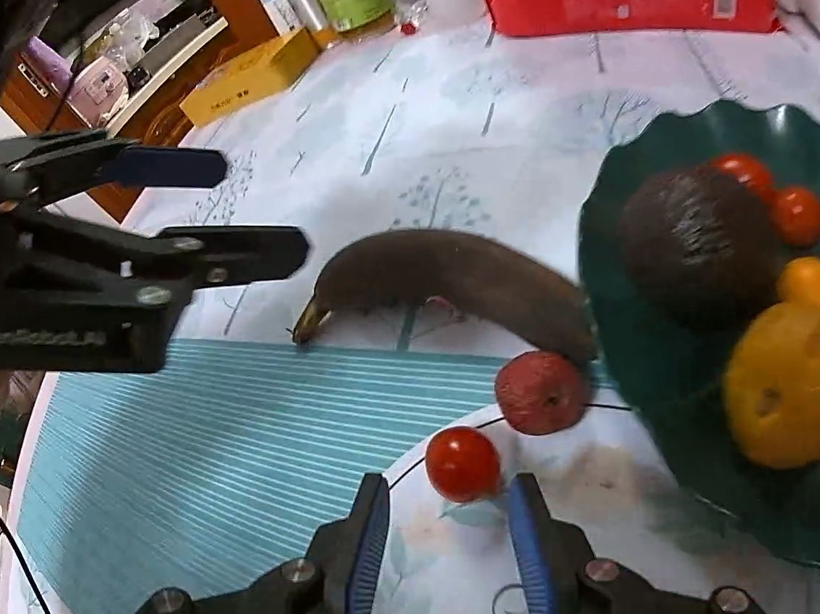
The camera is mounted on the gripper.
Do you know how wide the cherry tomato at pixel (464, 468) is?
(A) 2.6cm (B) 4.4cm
(A) 2.6cm

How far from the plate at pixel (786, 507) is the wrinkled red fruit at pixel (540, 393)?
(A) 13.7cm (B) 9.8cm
(B) 9.8cm

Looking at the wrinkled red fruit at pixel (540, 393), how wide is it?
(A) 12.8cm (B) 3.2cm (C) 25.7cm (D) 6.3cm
(B) 3.2cm

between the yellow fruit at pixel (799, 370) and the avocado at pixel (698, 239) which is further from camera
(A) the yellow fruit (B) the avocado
(B) the avocado

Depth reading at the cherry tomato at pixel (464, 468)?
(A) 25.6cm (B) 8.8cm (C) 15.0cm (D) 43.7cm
(C) 15.0cm

